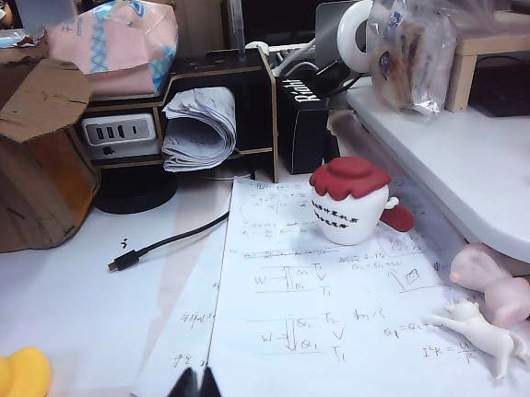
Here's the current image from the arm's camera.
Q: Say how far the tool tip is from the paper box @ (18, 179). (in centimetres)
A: My estimate: 32.1cm.
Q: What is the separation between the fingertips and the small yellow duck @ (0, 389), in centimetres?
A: Estimated at 20.2cm.
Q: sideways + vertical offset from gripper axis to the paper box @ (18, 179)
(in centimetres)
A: The gripper should go 18.3cm to the left and 8.2cm down.
